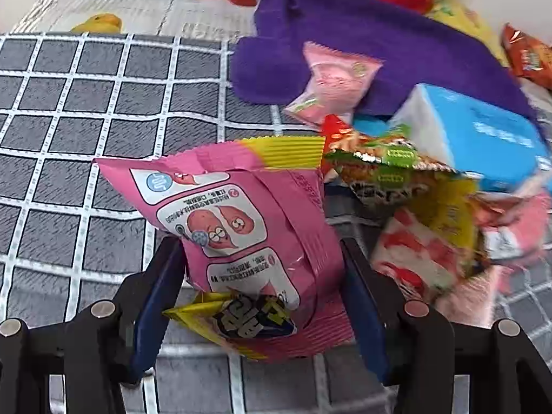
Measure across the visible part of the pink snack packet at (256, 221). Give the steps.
True size ≈ 5.4 cm
Endpoints: (189, 277), (318, 171)
Apparent size = √((318 − 189)² + (277 − 171)²) = 167 px
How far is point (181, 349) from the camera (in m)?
0.140
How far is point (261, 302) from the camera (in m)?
0.092
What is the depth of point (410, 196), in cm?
18.3
